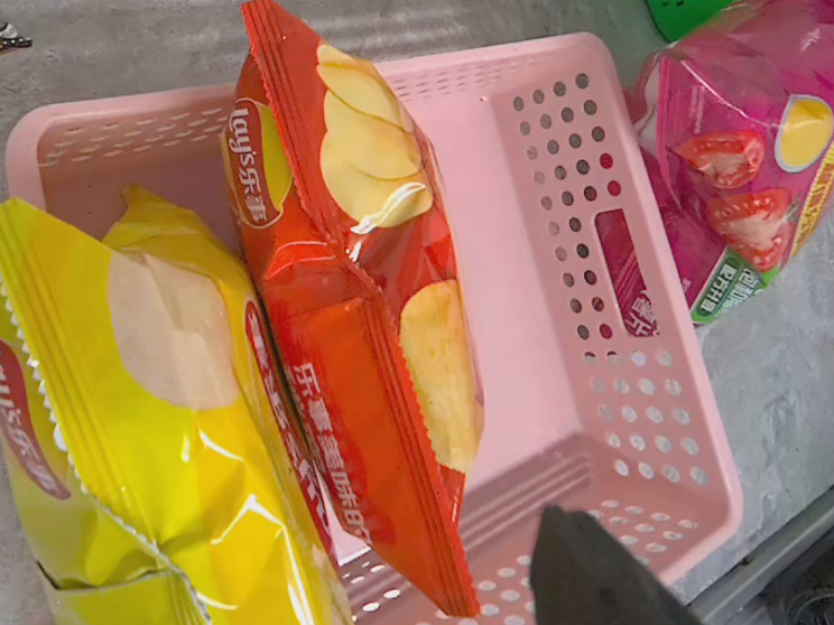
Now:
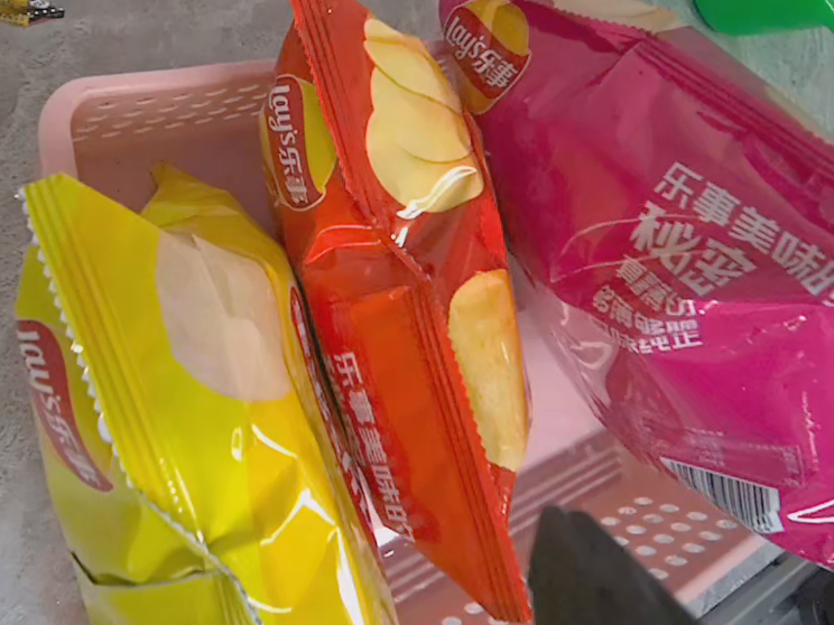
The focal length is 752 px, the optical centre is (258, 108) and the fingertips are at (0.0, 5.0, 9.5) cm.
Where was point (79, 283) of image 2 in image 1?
[34, 301]
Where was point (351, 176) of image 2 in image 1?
[306, 194]
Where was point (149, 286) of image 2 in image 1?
[101, 302]
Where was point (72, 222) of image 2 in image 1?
[26, 244]
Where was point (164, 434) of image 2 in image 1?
[117, 442]
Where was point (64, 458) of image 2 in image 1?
[26, 470]
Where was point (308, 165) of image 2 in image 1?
[267, 184]
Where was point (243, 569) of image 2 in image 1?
[193, 568]
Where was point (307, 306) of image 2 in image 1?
[266, 320]
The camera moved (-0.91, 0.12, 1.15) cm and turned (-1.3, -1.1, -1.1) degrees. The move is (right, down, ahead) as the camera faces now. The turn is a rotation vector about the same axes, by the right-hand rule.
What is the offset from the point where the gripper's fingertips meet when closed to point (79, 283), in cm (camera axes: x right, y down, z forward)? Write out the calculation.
Same point in image 1: (34, 301)
Lens distortion: small
With the camera's turn undone = (34, 301) rotated by (1.3, 1.1, 1.1) degrees = (47, 278)
Parallax in x = 47 - 79 = -32 px
Pixels from centre = 47 - 258 = -211 px
Depth = (focal length · move right - pixels from centre · move ahead) / parallax = (752 · (-0.91) - (-211) · 1.15) / (-32) = (-684.32 - (-242.65)) / (-32) = -441.67 / (-32) = 13.8 cm
Right of the camera ≈ -3.3 cm
Down from the camera ≈ 3.0 cm
From the fingertips = (right, down, depth) - fingertips = (-3.3, 3.0, 13.8) - (0.0, 5.0, 9.5) = (-3.3, -2.0, 4.3) cm
Would closing now pinch that exact spot? no
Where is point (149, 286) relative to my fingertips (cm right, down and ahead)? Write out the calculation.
Same point in image 1: (101, 302)
Lens distortion: small
With the camera's turn undone = (101, 302) rotated by (1.3, 1.1, 1.1) degrees = (113, 280)
Parallax in x = 113 - 149 = -36 px
Pixels from centre = 113 - 258 = -145 px
Depth = (focal length · move right - pixels from centre · move ahead) / parallax = (752 · (-0.91) - (-145) · 1.15) / (-36) = (-684.32 - (-166.75)) / (-36) = -517.57 / (-36) = 14.4 cm
Right of the camera ≈ -2.1 cm
Down from the camera ≈ 3.2 cm
From the fingertips = (right, down, depth) - fingertips = (-2.1, 3.2, 14.4) - (0.0, 5.0, 9.5) = (-2.1, -1.8, 4.9) cm
Would closing now pinch that exact spot? no
